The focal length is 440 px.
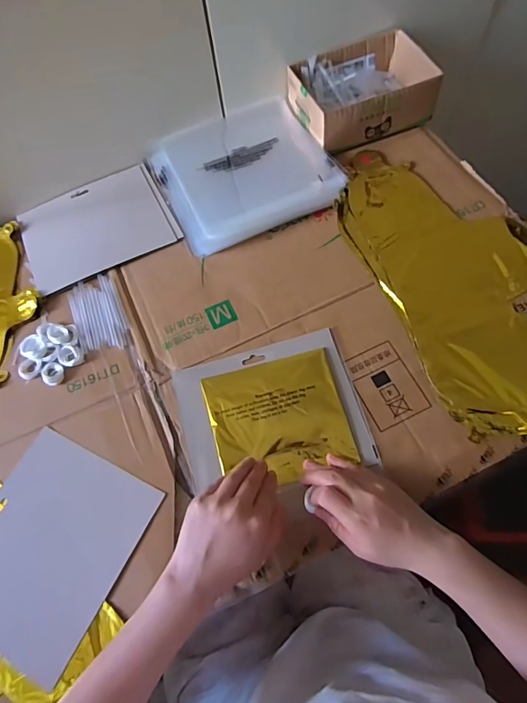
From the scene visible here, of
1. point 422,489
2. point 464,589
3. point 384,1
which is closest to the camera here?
point 464,589

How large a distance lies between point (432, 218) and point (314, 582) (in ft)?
1.654

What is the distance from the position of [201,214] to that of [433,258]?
0.312 metres

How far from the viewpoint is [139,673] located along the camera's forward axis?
35.0 centimetres

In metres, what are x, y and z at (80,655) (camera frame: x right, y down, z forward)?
(-0.172, 0.285, 0.416)

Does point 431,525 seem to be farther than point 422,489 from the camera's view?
No

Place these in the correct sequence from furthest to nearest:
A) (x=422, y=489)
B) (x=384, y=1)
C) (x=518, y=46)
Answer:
1. (x=518, y=46)
2. (x=384, y=1)
3. (x=422, y=489)

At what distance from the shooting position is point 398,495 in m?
0.429

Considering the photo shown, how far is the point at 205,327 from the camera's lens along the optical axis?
1.799ft

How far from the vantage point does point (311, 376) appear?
503 mm

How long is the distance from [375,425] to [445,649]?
272mm

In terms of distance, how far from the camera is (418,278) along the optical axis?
0.552m

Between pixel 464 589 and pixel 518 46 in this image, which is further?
pixel 518 46

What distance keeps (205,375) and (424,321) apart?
269mm

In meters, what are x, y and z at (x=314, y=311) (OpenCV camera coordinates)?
(0.062, -0.049, 0.545)

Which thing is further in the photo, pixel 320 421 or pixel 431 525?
pixel 320 421

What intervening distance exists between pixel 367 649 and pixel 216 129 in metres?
0.711

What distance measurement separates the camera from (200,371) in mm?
522

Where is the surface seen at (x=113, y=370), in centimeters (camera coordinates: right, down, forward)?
(-18.0, 2.3, 53.4)

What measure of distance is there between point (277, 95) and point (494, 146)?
0.940 meters

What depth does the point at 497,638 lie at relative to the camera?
38.8 cm

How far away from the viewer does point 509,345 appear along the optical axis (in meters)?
0.522

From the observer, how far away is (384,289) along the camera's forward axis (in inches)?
21.62
